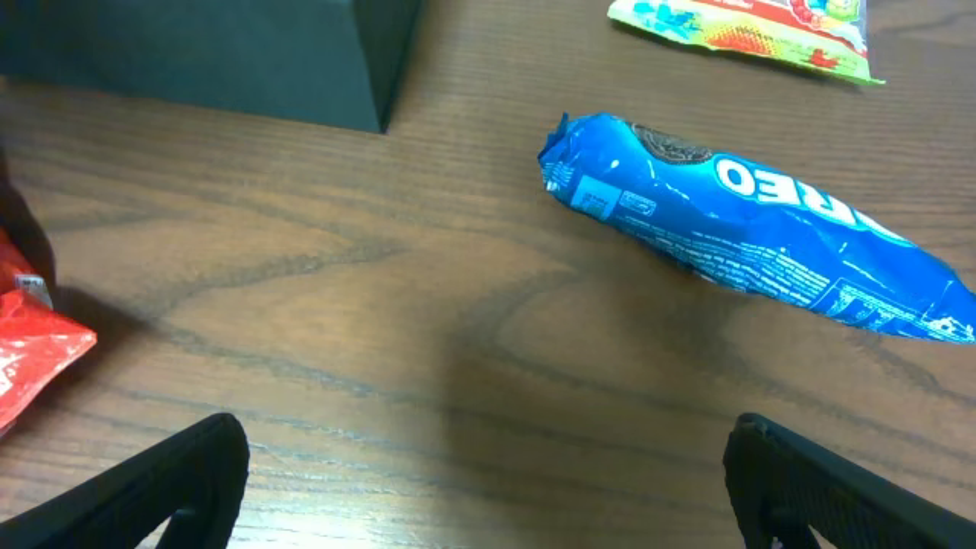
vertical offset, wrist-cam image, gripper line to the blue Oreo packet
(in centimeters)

up by 0.7 cm

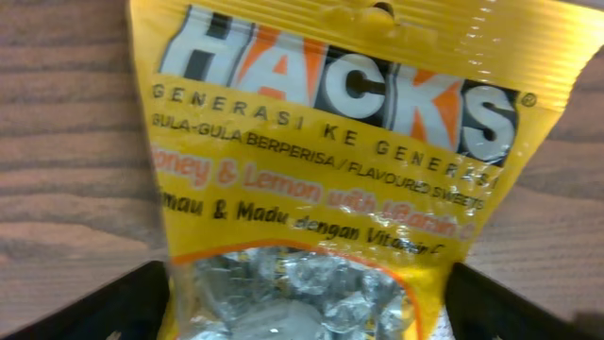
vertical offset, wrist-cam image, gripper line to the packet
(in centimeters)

up by 5.0 cm

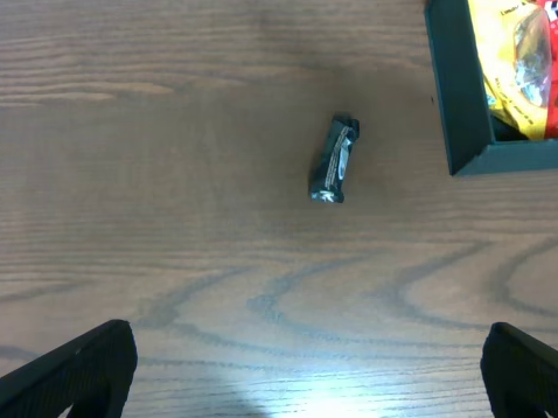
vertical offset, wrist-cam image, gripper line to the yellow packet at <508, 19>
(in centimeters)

up by 7.6 cm

